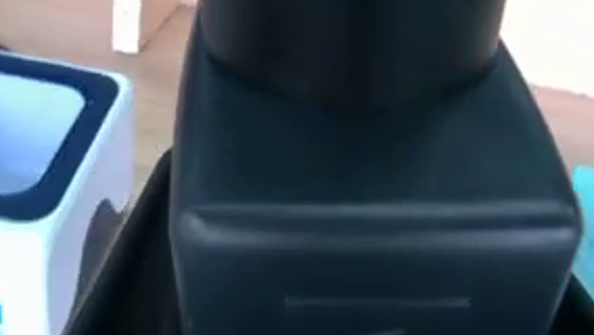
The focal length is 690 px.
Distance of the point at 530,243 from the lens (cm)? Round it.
approx. 6 cm
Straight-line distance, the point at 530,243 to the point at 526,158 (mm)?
approx. 9 mm
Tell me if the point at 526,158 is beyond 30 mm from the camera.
yes
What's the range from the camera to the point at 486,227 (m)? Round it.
approx. 0.06 m
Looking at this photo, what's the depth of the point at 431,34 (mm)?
approx. 68 mm
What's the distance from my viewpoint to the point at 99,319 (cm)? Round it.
approx. 8 cm
